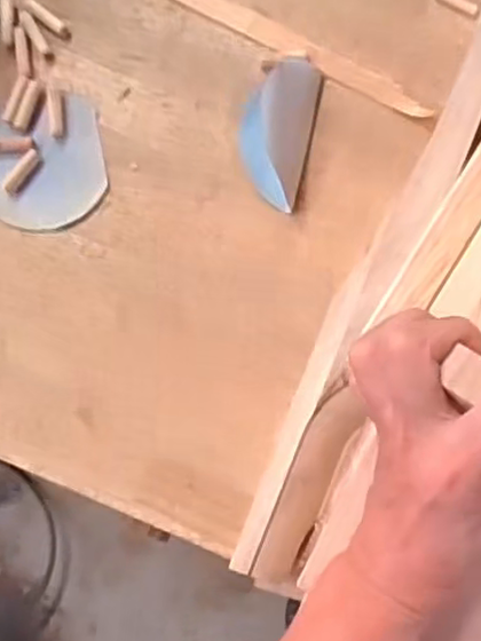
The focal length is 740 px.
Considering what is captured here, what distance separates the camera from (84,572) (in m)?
1.33

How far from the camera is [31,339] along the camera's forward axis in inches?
24.99

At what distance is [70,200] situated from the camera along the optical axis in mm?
655

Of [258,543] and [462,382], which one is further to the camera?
[258,543]

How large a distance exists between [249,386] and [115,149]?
0.22 meters

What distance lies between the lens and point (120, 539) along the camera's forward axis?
4.367ft

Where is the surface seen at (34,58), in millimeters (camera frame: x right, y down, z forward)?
(-162, -204, 688)

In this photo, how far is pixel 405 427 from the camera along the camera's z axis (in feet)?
1.03

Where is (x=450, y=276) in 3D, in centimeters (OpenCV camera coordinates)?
(11.1, -2.2, 38.7)

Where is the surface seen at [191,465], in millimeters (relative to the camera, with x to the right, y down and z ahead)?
(-38, 118, 593)

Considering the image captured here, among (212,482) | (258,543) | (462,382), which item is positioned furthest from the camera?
(212,482)

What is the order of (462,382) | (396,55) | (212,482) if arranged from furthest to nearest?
1. (396,55)
2. (212,482)
3. (462,382)

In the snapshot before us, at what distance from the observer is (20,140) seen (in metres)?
0.67

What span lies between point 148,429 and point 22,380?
110 millimetres

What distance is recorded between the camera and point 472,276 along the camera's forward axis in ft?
1.27

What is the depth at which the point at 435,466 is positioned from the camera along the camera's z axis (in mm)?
297

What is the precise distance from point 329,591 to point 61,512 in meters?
1.09

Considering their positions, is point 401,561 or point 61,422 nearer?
point 401,561

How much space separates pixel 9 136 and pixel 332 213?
0.27m

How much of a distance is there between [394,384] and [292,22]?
44.9 centimetres

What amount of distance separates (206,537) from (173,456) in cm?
7.0

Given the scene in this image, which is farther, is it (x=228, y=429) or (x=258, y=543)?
(x=228, y=429)

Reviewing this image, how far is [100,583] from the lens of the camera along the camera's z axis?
52.12 inches
